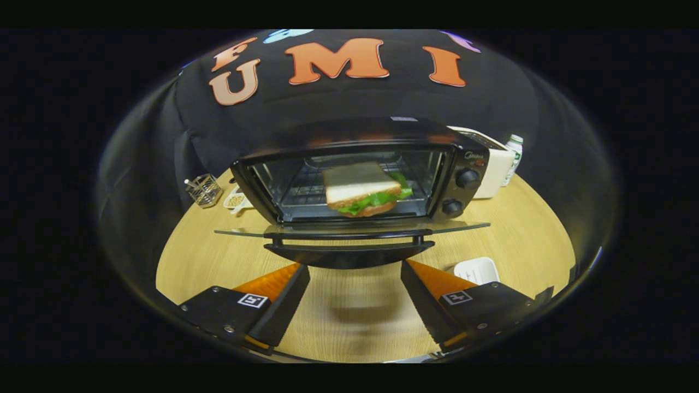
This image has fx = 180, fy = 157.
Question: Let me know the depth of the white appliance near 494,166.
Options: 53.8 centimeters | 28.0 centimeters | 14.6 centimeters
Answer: 28.0 centimeters

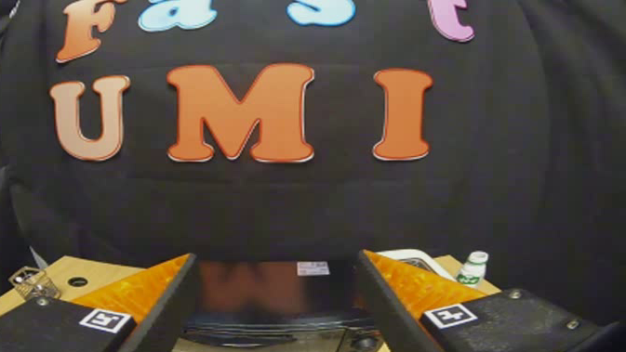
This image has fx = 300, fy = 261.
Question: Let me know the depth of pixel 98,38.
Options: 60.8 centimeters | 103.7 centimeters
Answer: 60.8 centimeters

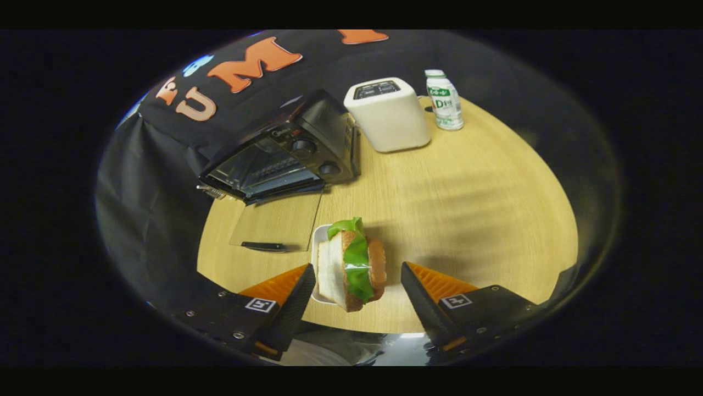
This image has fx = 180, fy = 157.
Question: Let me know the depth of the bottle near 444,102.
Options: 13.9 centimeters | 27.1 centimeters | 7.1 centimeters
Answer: 27.1 centimeters

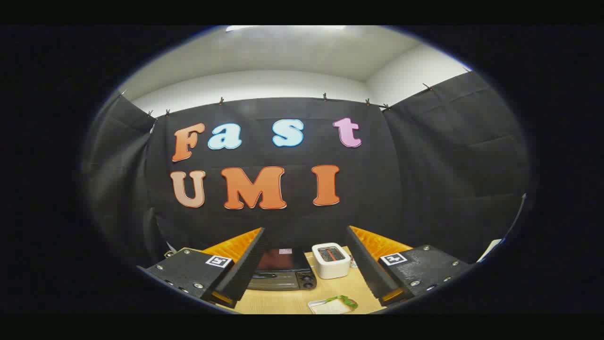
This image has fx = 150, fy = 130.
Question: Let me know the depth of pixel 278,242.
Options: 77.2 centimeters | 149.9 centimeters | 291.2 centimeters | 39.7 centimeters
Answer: 77.2 centimeters

